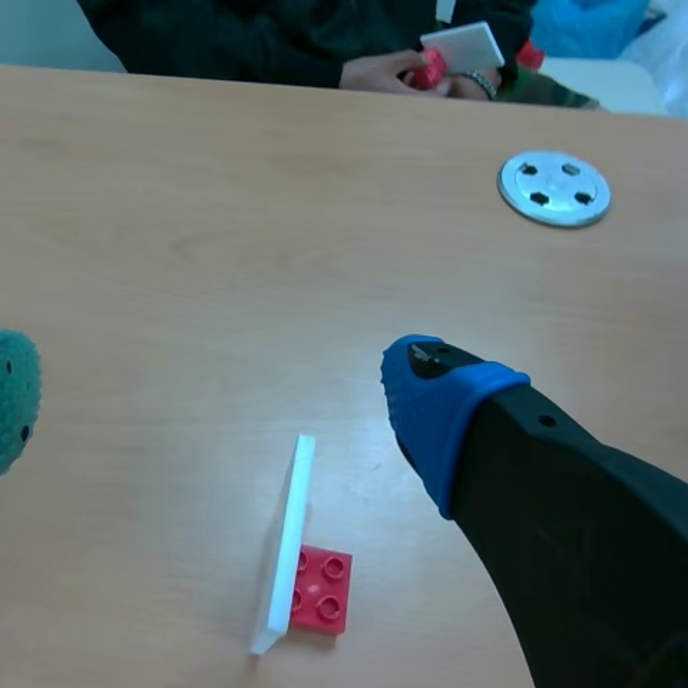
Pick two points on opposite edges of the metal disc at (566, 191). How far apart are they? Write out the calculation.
Actual size ≈ 7.6 cm
Edges: (497, 174), (607, 202)
Size in pixels = sqrt((607 - 497)^2 + (202 - 174)^2) = 114 px
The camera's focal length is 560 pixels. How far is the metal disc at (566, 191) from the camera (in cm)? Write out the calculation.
Depth = focal length * actual size / size in pixels = 560 * 7.6 / 114 = 37.3 cm
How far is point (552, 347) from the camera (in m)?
0.328
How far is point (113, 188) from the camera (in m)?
0.398
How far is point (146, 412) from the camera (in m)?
0.305
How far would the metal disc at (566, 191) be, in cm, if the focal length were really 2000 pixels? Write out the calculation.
Depth = focal length * actual size / size in pixels = 2000 * 7.6 / 114 = 133.3 cm
